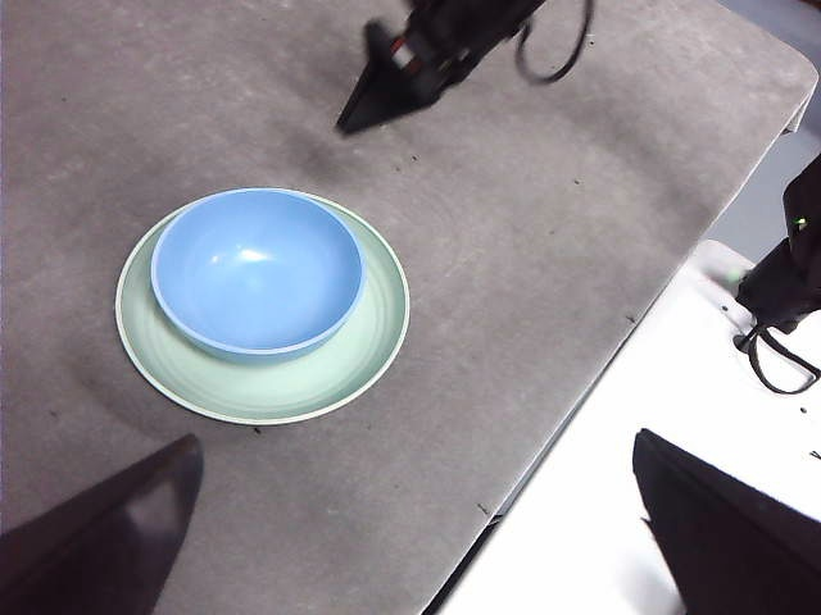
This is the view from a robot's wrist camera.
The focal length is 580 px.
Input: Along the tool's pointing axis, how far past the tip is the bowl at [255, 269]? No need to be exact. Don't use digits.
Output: thirty-two centimetres
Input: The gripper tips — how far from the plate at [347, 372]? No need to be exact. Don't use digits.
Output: thirty centimetres
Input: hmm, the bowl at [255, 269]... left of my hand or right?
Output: left
